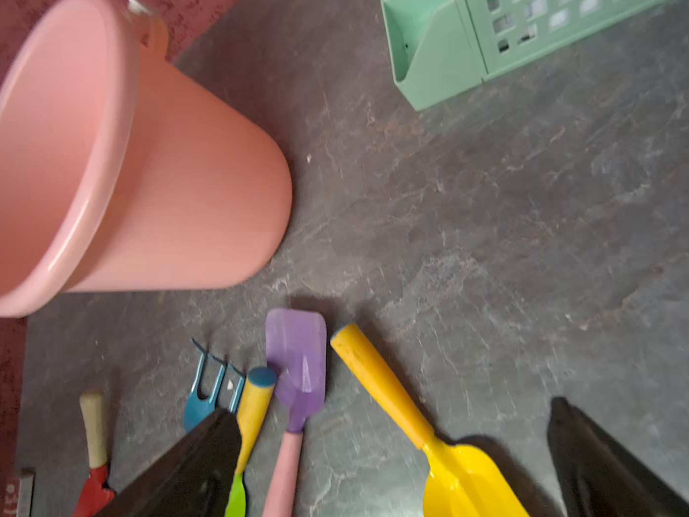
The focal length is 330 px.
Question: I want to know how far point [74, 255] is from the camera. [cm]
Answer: I'd say 20.5 centimeters.

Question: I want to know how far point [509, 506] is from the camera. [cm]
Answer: I'd say 21.2 centimeters.

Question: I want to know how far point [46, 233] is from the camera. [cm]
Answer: I'd say 32.7 centimeters.

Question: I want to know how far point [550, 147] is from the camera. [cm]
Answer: I'd say 22.7 centimeters.

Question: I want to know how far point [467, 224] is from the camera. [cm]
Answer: I'd say 25.7 centimeters.

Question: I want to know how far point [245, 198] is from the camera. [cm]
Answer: I'd say 29.5 centimeters.

